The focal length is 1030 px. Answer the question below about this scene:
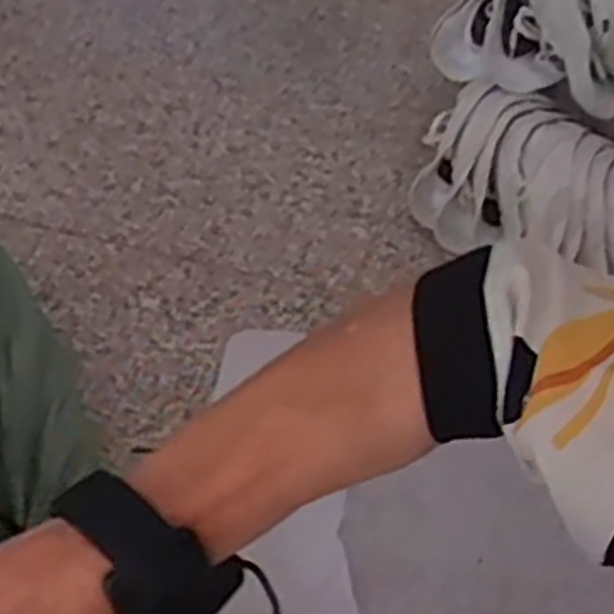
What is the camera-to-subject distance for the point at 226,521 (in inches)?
14.13

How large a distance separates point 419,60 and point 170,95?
1.133 feet

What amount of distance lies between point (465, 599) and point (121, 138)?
749 mm

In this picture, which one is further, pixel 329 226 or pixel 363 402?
pixel 329 226

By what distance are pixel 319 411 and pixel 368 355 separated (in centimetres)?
2.7

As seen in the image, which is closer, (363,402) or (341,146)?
(363,402)

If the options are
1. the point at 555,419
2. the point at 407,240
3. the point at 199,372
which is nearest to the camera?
the point at 555,419

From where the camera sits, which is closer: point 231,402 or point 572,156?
point 231,402

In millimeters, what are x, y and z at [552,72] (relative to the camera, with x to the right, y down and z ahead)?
(287, -275, 1196)

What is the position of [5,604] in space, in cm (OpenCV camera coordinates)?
(-9.4, 9.3, 33.0)

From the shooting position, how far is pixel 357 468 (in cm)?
37.8

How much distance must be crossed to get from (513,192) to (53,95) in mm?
637

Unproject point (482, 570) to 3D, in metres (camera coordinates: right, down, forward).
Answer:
(0.152, 0.229, 0.880)

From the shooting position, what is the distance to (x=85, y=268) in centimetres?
117.9

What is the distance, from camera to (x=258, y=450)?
361 mm

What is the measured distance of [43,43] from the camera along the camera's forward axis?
4.814 feet

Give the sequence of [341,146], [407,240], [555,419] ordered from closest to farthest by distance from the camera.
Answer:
[555,419] → [407,240] → [341,146]

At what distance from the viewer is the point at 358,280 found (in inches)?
45.24

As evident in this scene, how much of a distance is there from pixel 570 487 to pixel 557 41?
0.936m

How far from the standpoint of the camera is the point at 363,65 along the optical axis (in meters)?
1.448

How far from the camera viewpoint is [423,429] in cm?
38.3

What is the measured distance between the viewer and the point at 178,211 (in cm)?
124.5

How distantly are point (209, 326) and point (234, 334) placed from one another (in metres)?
0.046
